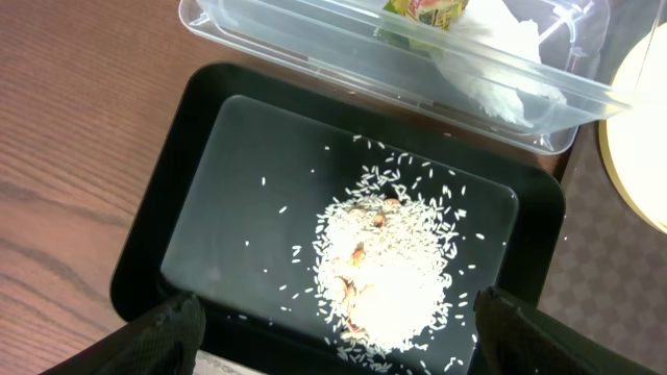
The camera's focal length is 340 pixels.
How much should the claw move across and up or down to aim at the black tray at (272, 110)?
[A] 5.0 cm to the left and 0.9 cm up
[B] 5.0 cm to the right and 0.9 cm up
[A]
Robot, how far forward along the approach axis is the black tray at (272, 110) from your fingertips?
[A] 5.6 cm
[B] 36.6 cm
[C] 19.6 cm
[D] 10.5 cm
[C]
